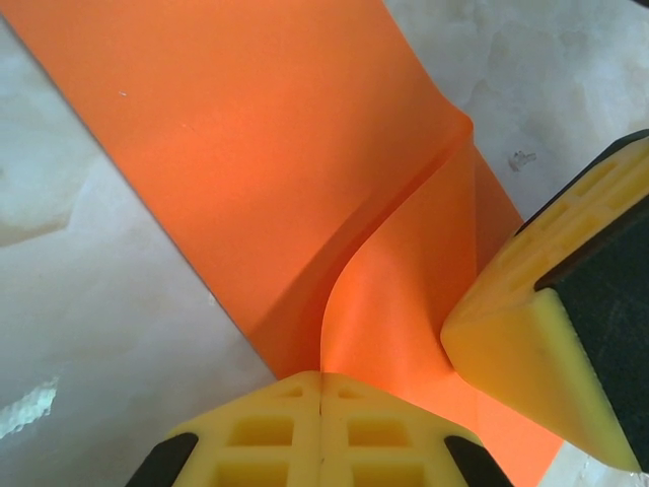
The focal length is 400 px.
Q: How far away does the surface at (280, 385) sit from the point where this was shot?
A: 8.2 cm.
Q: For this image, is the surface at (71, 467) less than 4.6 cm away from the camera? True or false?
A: False.
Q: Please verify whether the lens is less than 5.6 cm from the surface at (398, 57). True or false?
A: False.
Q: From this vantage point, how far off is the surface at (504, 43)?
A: 14.5 cm.
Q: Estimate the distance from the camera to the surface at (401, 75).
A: 12.2 cm.
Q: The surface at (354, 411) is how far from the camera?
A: 7.2 cm.
